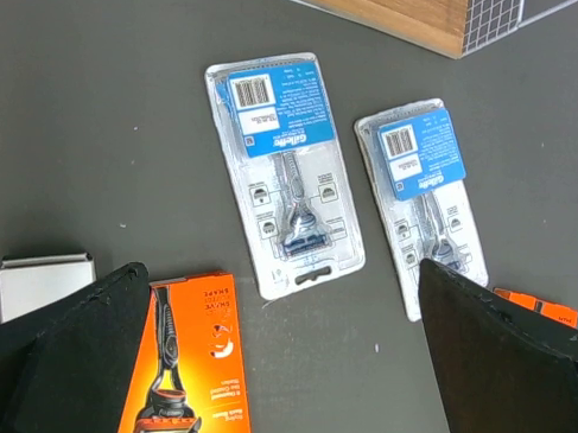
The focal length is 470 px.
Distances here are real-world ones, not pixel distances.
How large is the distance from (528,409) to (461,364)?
0.103 feet

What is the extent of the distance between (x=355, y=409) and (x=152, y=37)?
364mm

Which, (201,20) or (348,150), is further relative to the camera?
(348,150)

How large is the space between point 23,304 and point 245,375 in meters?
0.18

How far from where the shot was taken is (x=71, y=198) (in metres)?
0.34

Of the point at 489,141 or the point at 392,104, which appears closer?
the point at 392,104

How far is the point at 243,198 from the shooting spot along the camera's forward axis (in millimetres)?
383

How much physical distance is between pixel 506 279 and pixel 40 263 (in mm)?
436

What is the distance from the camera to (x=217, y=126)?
1.229ft

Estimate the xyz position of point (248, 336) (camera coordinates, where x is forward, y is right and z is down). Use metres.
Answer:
(0.386, -0.034, 0.100)

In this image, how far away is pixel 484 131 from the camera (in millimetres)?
482

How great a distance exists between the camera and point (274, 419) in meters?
0.39

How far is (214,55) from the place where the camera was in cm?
37.7

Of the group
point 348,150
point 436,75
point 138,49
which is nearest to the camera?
point 138,49

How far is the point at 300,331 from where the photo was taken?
403 mm

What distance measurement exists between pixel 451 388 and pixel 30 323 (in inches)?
3.99

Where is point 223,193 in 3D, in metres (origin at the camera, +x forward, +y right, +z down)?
(0.379, -0.054, -0.019)

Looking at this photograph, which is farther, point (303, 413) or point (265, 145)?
point (303, 413)

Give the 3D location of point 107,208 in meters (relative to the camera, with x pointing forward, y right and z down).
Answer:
(0.346, -0.137, -0.006)

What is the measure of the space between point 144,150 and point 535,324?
0.32 meters

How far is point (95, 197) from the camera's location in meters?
0.34

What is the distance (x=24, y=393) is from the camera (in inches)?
3.09

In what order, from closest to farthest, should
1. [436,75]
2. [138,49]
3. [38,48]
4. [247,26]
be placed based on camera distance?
1. [38,48]
2. [138,49]
3. [247,26]
4. [436,75]
